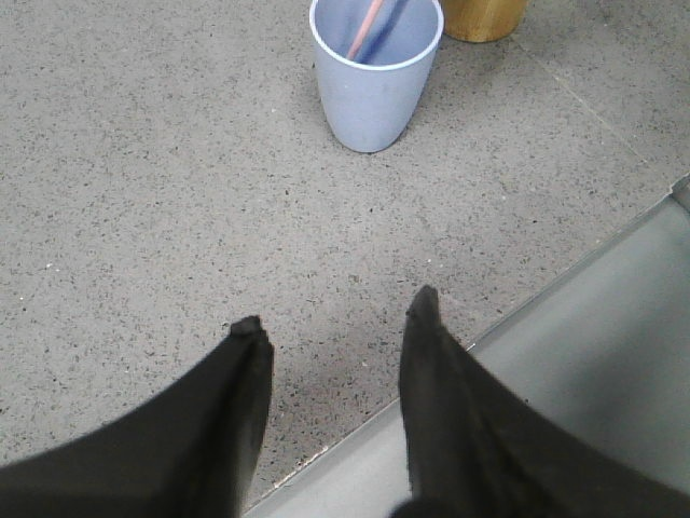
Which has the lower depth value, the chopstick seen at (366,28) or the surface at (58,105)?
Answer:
chopstick seen at (366,28)
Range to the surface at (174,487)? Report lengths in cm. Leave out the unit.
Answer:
6.1
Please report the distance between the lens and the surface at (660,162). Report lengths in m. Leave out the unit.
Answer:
0.395
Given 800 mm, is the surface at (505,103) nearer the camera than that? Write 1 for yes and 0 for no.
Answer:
1
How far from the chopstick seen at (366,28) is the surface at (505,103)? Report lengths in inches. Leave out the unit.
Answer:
5.2
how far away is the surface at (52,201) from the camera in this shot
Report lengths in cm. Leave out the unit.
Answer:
37.6
